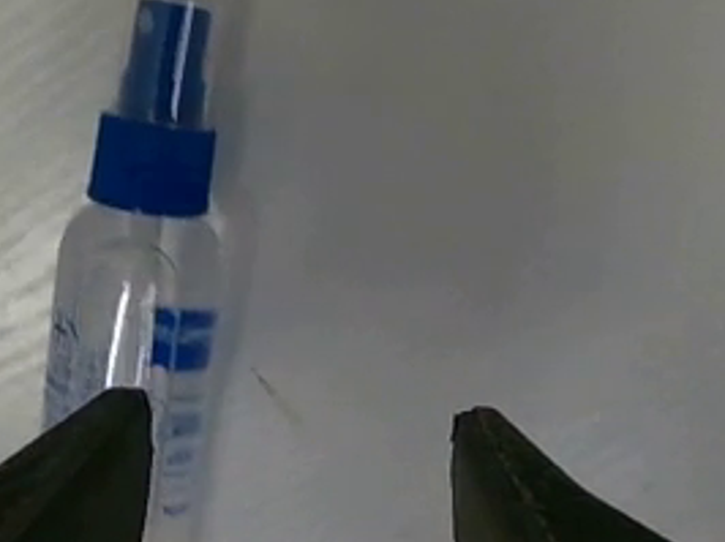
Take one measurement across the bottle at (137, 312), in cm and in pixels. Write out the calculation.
True size ≈ 3.4 cm
Opposite edges: (54, 306), (217, 319)
Size in the image = √((217 - 54)² + (319 - 306)²) = 164 px
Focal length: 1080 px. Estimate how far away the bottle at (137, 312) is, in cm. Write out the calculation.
Depth = focal length × true size / size in the image = 1080 × 3.4 / 164 = 22.4 cm
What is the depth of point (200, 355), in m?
0.23
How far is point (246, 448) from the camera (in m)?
0.23
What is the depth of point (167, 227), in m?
0.22
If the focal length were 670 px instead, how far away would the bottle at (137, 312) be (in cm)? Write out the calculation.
Depth = focal length × true size / size in the image = 670 × 3.4 / 164 = 13.9 cm
